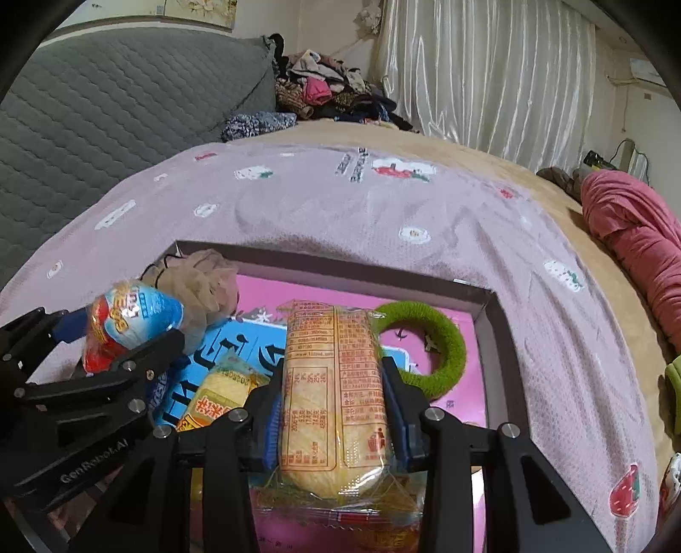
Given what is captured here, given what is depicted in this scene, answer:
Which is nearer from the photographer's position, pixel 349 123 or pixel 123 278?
pixel 123 278

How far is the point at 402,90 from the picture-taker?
1615 millimetres

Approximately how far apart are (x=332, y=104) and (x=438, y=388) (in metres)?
1.639

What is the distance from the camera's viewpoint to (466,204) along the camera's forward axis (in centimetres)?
37.5

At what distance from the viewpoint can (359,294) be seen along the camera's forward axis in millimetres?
221

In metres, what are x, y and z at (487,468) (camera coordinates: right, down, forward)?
(0.048, 0.055, 0.060)

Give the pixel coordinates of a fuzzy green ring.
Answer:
(430, 340)

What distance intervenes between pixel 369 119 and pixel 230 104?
0.892 m

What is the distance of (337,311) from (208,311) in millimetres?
107

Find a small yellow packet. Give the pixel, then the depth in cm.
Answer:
(221, 391), 12.7 cm

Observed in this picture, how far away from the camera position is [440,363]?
0.176 metres

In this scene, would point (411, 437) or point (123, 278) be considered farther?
point (123, 278)

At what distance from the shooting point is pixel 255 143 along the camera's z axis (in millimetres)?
619

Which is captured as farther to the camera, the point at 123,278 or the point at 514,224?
the point at 514,224

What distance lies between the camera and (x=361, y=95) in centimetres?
129.1

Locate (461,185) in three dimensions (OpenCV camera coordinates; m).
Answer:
(0.252, -0.230, 0.460)

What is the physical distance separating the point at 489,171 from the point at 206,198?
837 millimetres

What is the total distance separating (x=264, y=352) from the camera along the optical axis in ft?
0.584

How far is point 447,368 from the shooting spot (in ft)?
0.506
